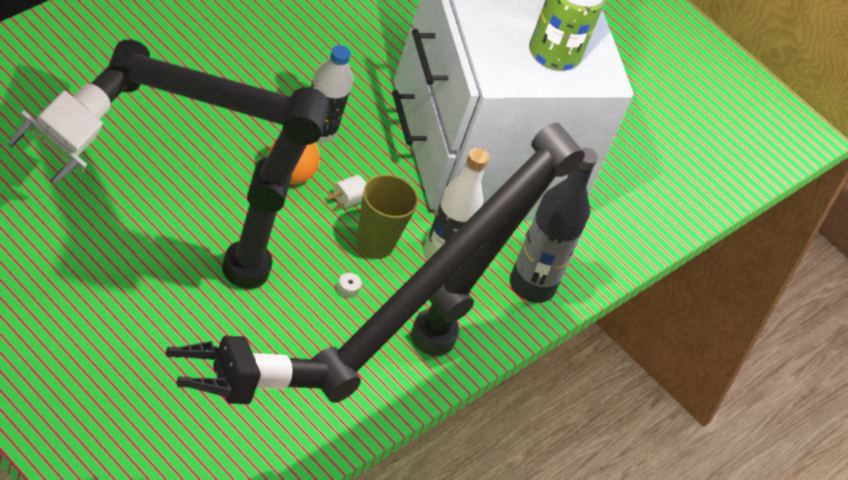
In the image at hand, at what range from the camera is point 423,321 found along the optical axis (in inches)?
136.17

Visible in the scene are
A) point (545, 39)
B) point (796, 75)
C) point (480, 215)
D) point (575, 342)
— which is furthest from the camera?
point (575, 342)

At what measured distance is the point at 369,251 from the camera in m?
3.549

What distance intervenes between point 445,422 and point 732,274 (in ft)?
2.012

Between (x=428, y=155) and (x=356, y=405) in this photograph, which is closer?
(x=356, y=405)

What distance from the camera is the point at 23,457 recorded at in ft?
10.444

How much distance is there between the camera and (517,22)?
354.9 centimetres

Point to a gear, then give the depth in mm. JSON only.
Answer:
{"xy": [349, 285], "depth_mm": 3491}

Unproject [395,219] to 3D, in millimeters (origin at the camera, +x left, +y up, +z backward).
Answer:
(43, 31, -3475)

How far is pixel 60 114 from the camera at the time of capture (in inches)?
133.70

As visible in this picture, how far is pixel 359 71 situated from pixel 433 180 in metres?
0.294

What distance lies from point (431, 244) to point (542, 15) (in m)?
0.391

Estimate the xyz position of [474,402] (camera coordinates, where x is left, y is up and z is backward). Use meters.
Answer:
(-0.097, -0.313, -4.491)

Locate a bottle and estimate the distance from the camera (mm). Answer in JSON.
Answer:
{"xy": [335, 88], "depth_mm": 3597}

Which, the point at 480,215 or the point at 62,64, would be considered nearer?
the point at 480,215

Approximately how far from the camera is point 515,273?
140.54 inches

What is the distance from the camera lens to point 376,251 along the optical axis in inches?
139.56

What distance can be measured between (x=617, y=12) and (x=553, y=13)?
0.650 meters

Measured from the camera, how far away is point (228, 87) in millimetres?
3311
